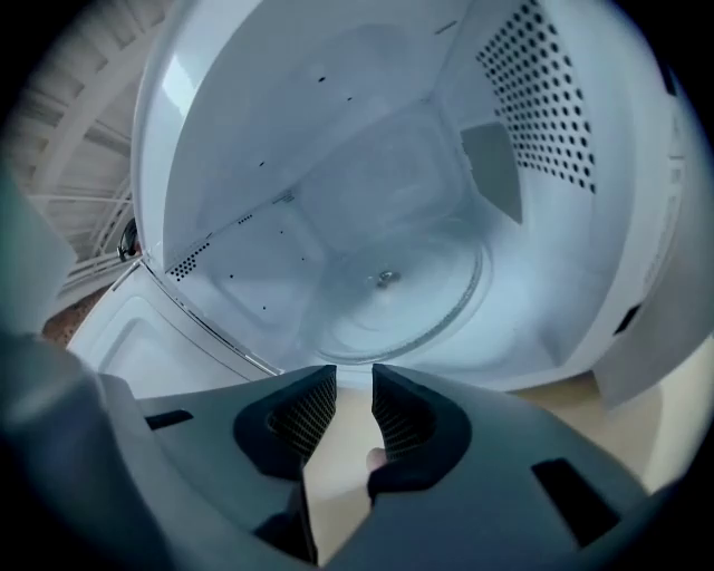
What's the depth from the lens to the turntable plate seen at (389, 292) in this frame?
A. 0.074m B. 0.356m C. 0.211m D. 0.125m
C. 0.211m

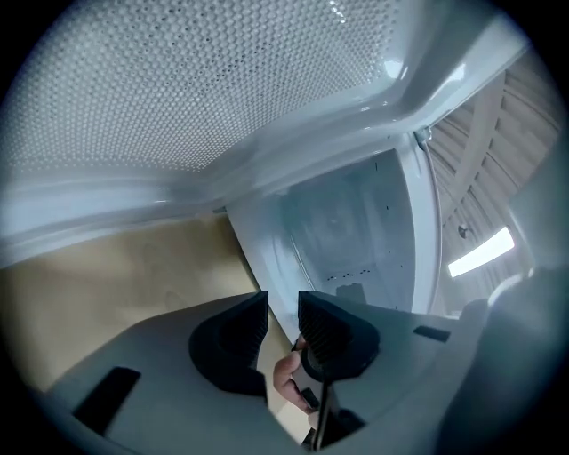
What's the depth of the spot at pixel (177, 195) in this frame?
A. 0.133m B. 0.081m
B. 0.081m

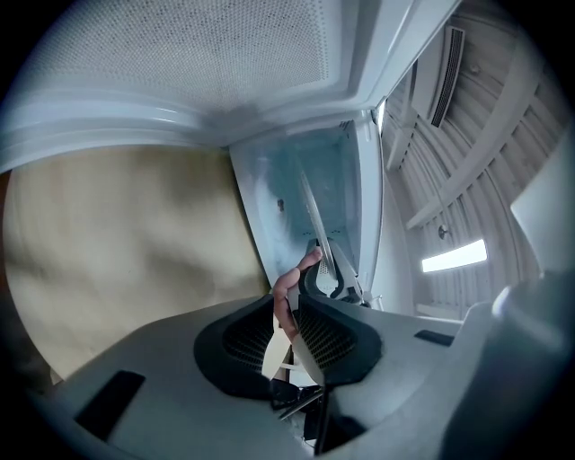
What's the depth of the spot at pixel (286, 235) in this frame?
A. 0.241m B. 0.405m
B. 0.405m

